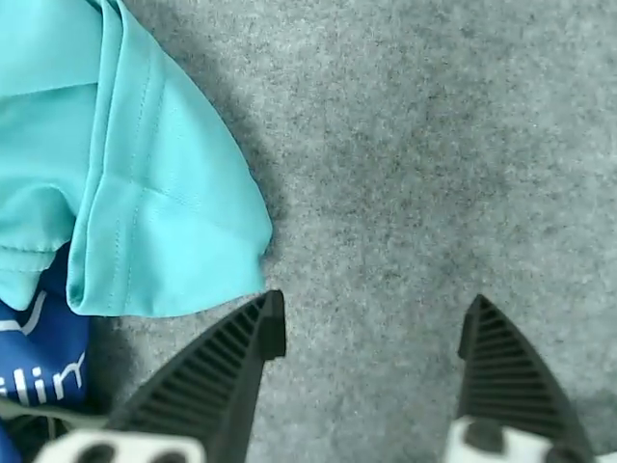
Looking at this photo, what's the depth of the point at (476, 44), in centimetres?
About 20.7 cm.

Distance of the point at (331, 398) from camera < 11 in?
Yep.

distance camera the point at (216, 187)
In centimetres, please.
About 17.5 cm.

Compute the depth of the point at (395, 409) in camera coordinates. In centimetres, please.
About 21.1 cm.

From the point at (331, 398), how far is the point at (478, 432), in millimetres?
About 143 mm.

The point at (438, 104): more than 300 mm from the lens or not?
Nope.

